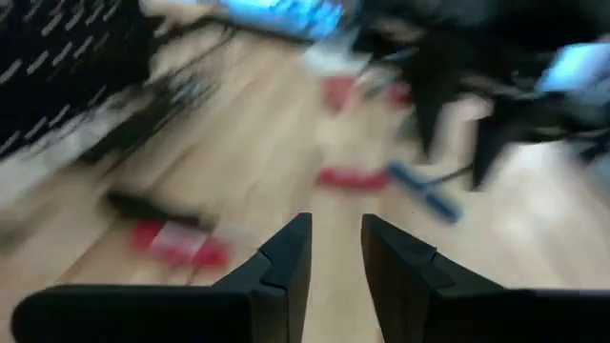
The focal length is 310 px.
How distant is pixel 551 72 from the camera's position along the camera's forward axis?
0.210m

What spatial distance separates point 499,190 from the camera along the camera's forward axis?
0.385m

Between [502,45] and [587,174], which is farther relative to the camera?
[587,174]

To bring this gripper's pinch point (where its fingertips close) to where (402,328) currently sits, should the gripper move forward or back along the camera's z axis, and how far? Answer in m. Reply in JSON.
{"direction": "back", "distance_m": 0.038}

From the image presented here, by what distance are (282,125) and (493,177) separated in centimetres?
28.6

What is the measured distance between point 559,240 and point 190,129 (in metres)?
0.435

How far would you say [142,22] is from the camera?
36.3 centimetres

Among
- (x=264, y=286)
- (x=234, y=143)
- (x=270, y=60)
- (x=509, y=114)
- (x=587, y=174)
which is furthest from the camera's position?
(x=270, y=60)

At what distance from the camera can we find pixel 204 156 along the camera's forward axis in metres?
0.336

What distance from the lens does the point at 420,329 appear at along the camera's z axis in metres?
0.062

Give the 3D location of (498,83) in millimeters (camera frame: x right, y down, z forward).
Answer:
(135, -65, 217)

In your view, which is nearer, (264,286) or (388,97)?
(264,286)

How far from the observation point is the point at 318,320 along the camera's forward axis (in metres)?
0.221

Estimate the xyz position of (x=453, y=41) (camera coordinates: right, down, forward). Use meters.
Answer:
(0.094, -0.086, 0.198)

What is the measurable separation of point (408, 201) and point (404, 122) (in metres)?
0.185

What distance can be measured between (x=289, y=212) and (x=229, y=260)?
0.074m

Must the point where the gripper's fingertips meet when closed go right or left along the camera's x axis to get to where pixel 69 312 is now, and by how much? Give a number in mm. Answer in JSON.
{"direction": "left", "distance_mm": 38}

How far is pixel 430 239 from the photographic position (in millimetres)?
300

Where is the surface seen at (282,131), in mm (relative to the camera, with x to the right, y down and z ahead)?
(-33, -57, 402)

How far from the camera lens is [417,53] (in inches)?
8.41

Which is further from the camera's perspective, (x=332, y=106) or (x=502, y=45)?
(x=332, y=106)

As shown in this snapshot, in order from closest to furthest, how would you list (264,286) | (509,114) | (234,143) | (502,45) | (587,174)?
(264,286)
(502,45)
(509,114)
(234,143)
(587,174)

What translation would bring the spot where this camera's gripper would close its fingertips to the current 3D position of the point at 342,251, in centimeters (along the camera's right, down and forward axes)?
(2.0, 4.8, 16.2)

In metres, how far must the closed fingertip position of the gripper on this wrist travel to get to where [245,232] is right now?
0.174

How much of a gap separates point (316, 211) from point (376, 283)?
0.215 m

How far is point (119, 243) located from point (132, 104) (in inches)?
8.39

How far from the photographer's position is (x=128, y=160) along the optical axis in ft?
1.021
